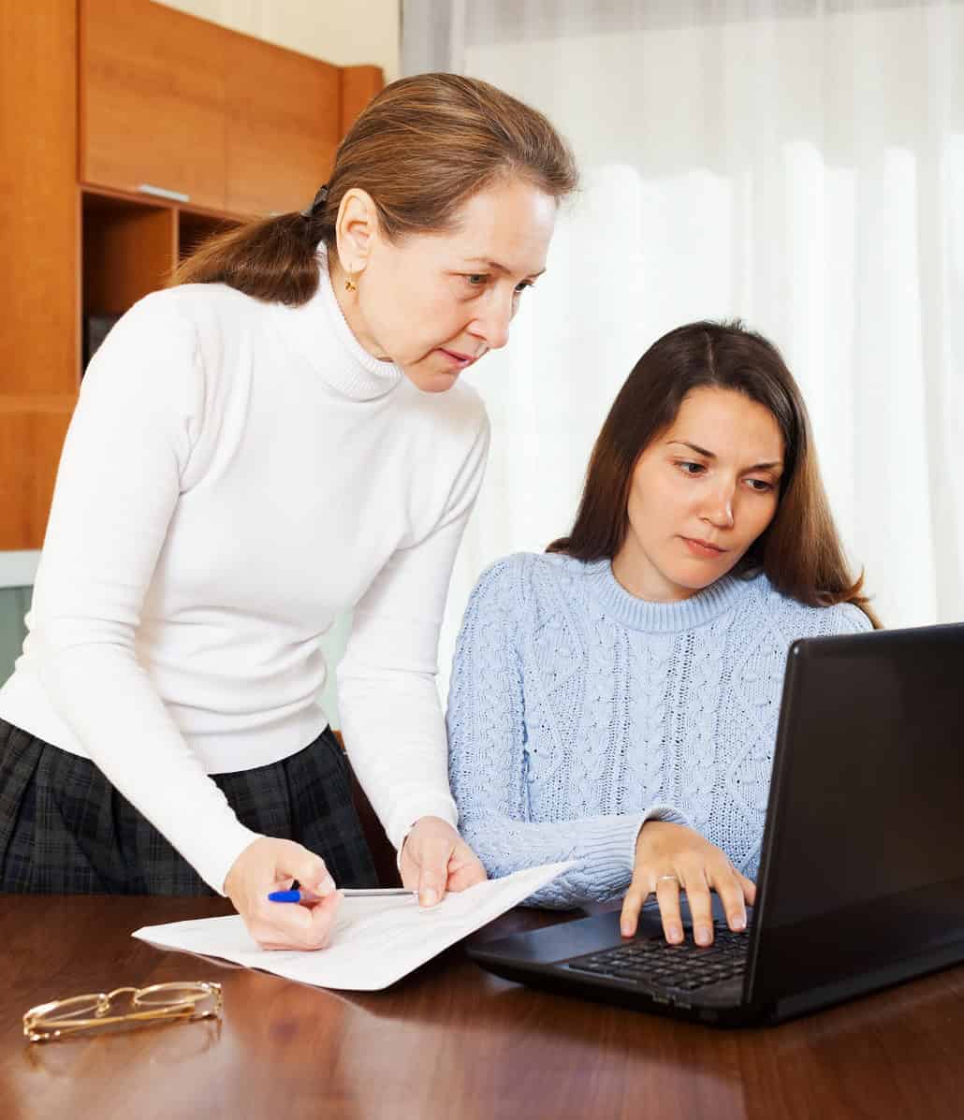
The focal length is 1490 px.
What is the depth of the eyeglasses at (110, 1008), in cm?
90.6
